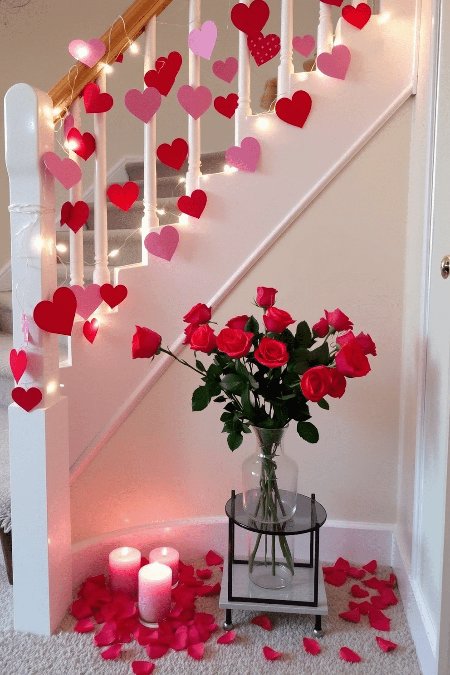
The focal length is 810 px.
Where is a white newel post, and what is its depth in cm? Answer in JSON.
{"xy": [41, 371], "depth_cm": 178.0}
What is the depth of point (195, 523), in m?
2.086
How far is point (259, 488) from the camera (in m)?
1.813
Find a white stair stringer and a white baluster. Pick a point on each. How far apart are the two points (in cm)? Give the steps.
White stair stringer: at (236, 226), depth: about 201.1 cm
White baluster: at (149, 144), depth: about 198.7 cm
Difference in the image plane: about 29.1 cm
Depth difference = 201.1 - 198.7 = 2.4 cm
Straight-line distance = sqrt(difference in the image plane^2 + depth difference^2) = sqrt(29.1^2 + 2.4^2) = 29.2 cm
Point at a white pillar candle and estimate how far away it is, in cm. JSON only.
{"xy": [154, 592], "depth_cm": 181.7}
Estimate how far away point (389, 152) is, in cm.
196.7
